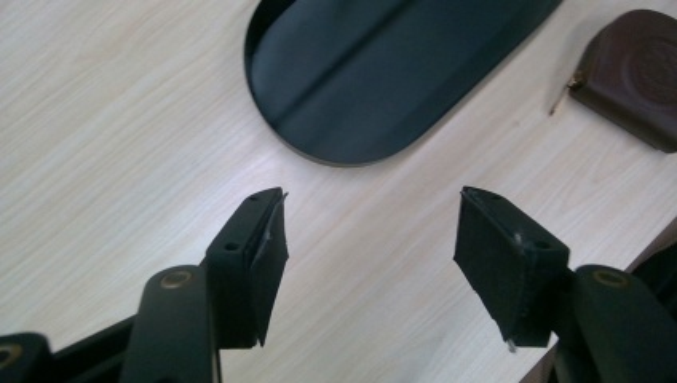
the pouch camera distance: 266 mm
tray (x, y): column 384, row 72
